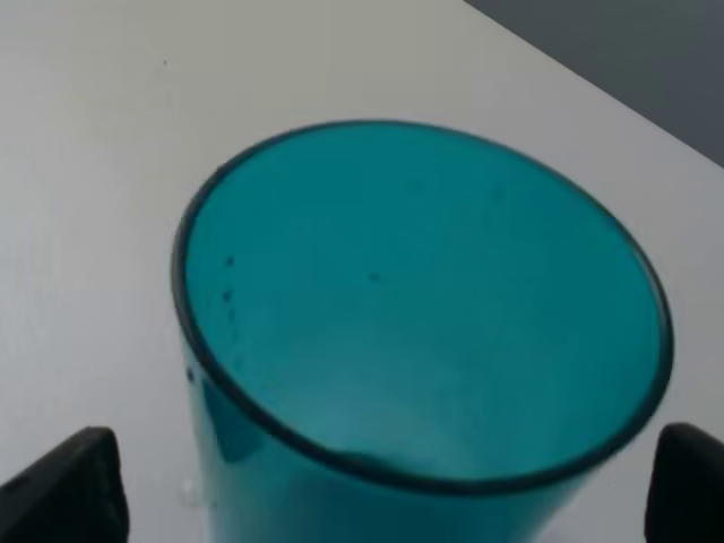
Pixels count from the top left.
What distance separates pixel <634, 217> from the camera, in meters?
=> 0.251 meters from the camera.
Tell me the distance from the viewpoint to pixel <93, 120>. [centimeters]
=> 26.1 centimeters.
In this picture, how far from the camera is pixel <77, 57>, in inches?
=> Roughly 11.4 inches from the viewpoint.
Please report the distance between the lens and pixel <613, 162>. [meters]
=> Depth: 0.273 meters.
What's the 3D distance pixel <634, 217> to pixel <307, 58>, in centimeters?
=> Around 15.3 centimeters.
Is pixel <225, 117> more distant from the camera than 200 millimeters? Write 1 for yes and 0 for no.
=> 1
